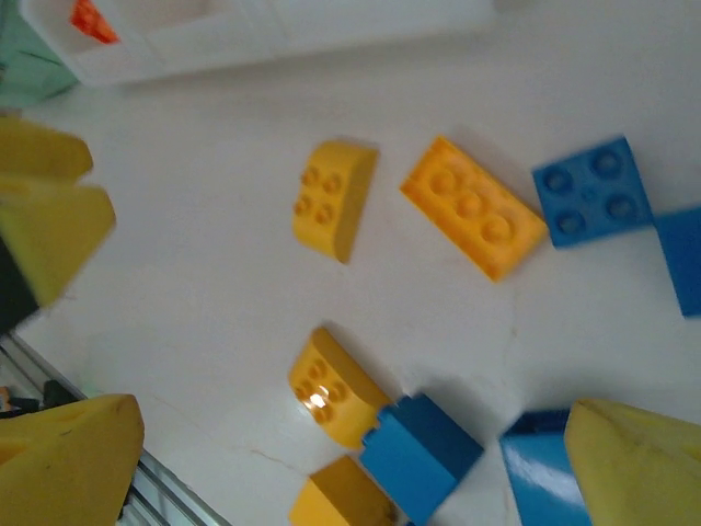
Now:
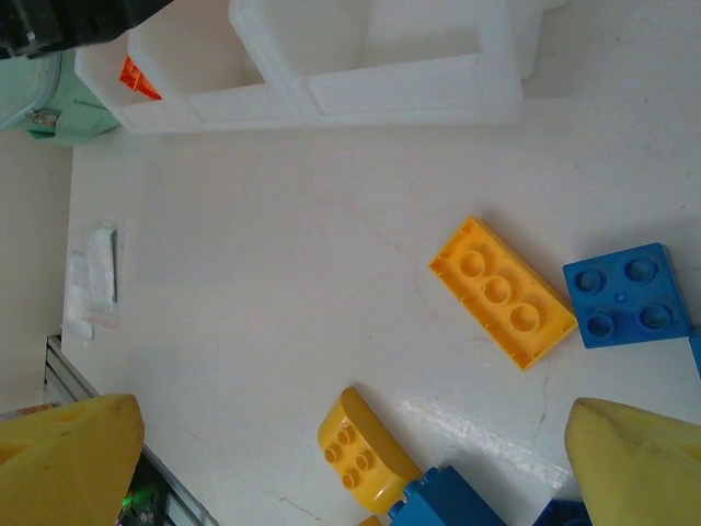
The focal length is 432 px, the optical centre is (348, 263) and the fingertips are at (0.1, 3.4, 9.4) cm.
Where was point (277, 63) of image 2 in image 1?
out of view
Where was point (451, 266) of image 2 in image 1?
[421, 187]
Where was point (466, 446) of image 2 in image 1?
[437, 370]
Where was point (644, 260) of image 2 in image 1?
[609, 153]
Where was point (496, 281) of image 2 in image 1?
[466, 197]
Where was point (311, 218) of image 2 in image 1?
[278, 158]
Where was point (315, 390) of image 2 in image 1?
[286, 334]
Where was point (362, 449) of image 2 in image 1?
[333, 382]
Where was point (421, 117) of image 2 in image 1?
[390, 29]
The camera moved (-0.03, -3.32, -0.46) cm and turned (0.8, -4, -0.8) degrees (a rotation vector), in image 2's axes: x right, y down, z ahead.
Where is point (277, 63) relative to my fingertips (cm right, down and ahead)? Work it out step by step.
Match in image 1: out of view, so can't triangulate
Estimated depth ≈ 20.9 cm
Right of the camera = (x - centre x) · depth / focal length = (277 - 348) · 20.9 / 432 = -3.4 cm
Down from the camera = (y - centre y) · depth / focal length = (63 - 263) · 20.9 / 432 = -9.7 cm
Offset = (right, down, depth) - fingertips = (-3.4, -9.7, 20.9) - (0.1, 3.4, 9.4) = (-3.5, -13.1, 11.5) cm
Would closing now pinch that exact spot? no
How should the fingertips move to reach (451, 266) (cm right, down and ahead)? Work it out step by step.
Match in image 1: (421, 187)
Lens distortion: small
Without the rotation = (421, 187) rotated by (-0.8, 4, 0.8) degrees = (453, 193)
Shift in y = 193 - 266 = -73 px
Pixels from centre = 193 - 263 = -70 px
Depth = (focal length · move down - pixels from centre · move ahead) / shift = (432 · (-3.32) - (-70) · (-0.46)) / (-73) = (-1434.24 - 32.2) / (-73) = -1466.44 / (-73) = 20.1 cm
Right of the camera = (x - centre x) · depth / focal length = (451 - 348) · 20.1 / 432 = 4.8 cm
Down from the camera = (y - centre y) · depth / focal length = (266 - 263) · 20.1 / 432 = 0.1 cm
Offset = (right, down, depth) - fingertips = (4.8, 0.1, 20.1) - (0.1, 3.4, 9.4) = (4.7, -3.3, 10.7) cm
Would closing now pinch that exact spot? no
